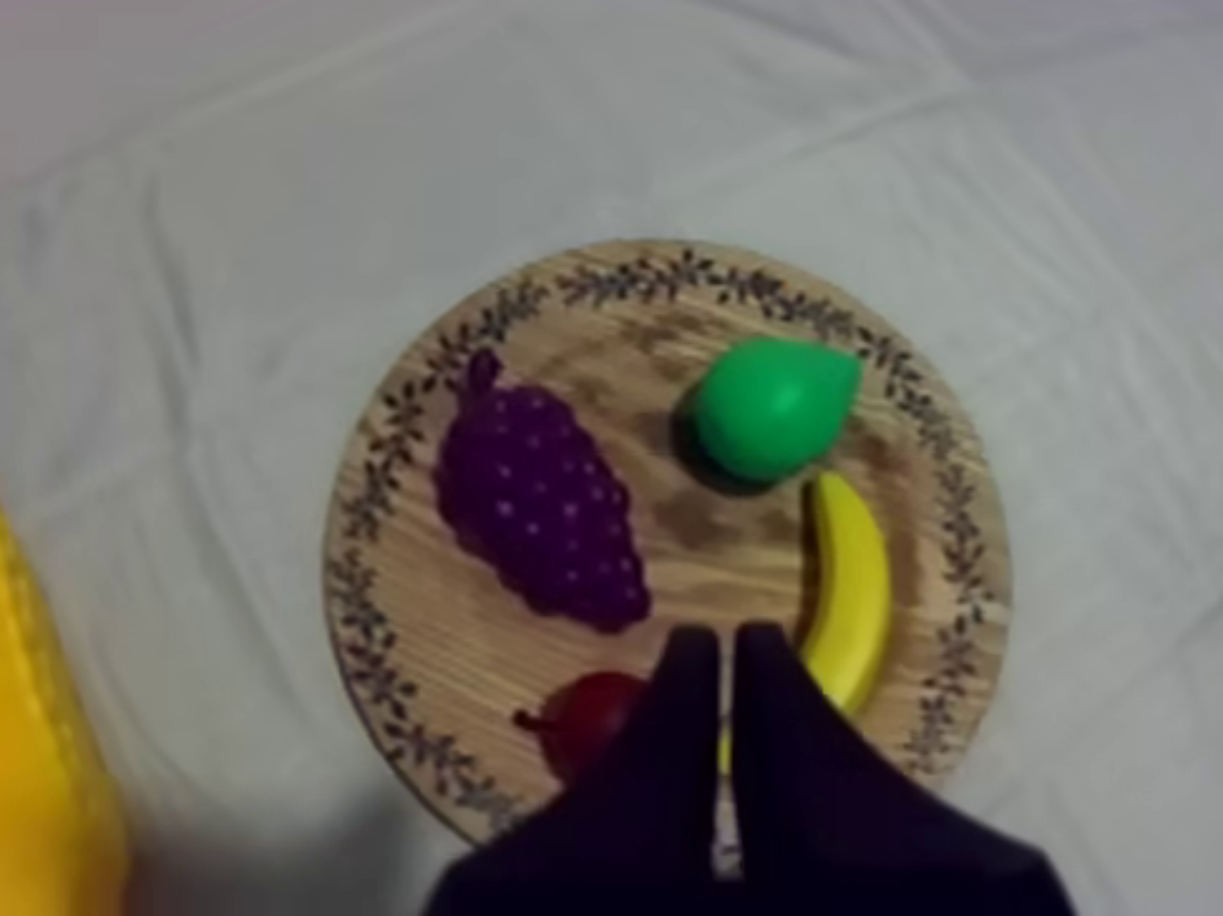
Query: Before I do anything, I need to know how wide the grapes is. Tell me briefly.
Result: Side to side, the width of the grapes is about 7.1 centimeters.
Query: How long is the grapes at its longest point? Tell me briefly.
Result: Lengthwise, the grapes comes in at around 11.8 centimeters.
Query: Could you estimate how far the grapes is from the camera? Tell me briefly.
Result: The distance between the lens and the grapes is 40.4 centimeters.
